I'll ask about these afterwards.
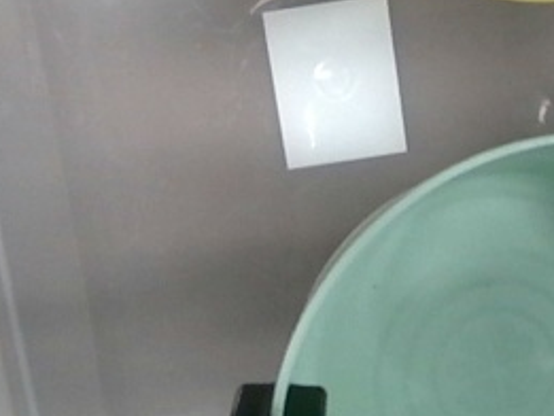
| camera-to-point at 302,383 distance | 7.0 in |
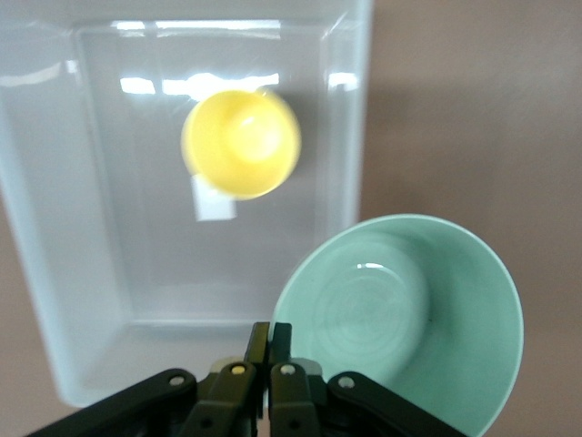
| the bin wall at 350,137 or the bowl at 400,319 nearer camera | the bowl |
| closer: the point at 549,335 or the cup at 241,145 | the cup at 241,145 |
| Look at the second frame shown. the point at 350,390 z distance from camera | 4.2 in |
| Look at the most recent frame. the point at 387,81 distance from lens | 12.2 in |
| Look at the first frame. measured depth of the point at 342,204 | 9.7 in |
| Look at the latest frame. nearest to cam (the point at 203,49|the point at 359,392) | the point at 359,392 |
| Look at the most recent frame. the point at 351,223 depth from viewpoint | 13.7 in |
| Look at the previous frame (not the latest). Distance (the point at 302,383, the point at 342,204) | 3.1 in |
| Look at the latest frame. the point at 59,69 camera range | 11.5 in |
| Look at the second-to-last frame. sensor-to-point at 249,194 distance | 9.7 in |
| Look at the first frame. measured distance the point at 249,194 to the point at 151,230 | 1.2 in |
